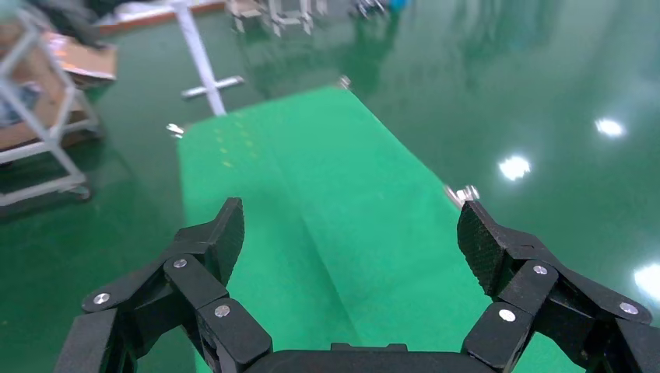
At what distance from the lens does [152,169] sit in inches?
71.57

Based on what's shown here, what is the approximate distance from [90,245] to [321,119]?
1228mm

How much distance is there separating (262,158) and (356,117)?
30.0 centimetres

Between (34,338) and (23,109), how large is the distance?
876 millimetres

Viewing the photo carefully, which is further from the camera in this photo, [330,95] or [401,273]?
[330,95]

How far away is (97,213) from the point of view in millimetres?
1630

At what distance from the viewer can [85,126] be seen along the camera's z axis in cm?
197.8

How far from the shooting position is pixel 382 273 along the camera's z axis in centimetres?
64.3

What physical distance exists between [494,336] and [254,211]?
2.492 ft

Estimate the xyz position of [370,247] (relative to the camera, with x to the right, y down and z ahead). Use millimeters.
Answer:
(77, 116, 689)

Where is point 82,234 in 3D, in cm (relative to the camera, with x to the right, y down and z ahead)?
(-115.0, 20.3, 154.6)

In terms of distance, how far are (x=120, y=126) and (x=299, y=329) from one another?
218.3 cm

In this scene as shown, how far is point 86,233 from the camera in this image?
154.7 centimetres

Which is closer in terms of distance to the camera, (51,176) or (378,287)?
(378,287)

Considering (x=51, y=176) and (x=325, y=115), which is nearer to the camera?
(x=325, y=115)

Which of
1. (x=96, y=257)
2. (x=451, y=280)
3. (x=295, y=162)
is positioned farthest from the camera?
(x=96, y=257)

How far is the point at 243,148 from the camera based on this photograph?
98.2 cm

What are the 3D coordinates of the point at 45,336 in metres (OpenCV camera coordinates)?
(-1.033, 0.530, 1.212)

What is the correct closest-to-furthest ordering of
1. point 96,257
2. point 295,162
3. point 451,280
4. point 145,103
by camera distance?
point 451,280, point 295,162, point 96,257, point 145,103

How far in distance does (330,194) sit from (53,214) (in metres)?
1.63

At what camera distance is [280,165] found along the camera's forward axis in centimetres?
90.5

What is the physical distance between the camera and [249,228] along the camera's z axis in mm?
774

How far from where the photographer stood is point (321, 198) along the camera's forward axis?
805 mm
